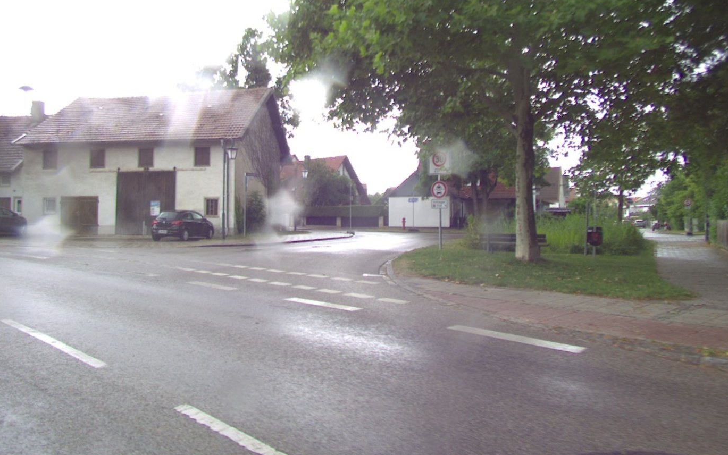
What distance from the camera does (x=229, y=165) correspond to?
28.2m

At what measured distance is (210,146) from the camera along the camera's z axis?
92.9 feet

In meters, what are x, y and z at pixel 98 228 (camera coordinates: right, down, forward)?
(-15.25, 0.09, 29.00)

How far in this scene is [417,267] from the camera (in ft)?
41.0

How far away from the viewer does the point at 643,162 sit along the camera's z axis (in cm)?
1653

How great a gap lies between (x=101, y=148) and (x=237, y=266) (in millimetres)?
20239

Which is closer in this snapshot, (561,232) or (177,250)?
(177,250)

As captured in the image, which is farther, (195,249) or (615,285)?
(195,249)

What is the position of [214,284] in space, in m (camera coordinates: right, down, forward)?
(-2.90, 1.08, 10.07)

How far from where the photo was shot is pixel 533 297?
8680 millimetres

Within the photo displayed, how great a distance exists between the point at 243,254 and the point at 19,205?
20.6m

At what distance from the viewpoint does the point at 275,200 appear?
3653 cm

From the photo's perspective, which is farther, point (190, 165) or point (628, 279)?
point (190, 165)

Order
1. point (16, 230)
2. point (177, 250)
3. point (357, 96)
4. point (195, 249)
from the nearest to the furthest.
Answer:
point (357, 96) < point (177, 250) < point (195, 249) < point (16, 230)

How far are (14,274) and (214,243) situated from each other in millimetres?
11625

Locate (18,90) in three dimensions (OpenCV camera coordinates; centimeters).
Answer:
(-2464, -945, 3503)

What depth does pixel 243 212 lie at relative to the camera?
29.8 m

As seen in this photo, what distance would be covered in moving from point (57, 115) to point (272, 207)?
1518 cm

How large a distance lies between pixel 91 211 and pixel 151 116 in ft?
22.0

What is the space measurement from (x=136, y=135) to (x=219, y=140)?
212 inches

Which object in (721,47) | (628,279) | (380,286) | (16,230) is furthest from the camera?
(16,230)

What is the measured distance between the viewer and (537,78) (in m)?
12.9

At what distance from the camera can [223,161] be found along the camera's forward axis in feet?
92.6
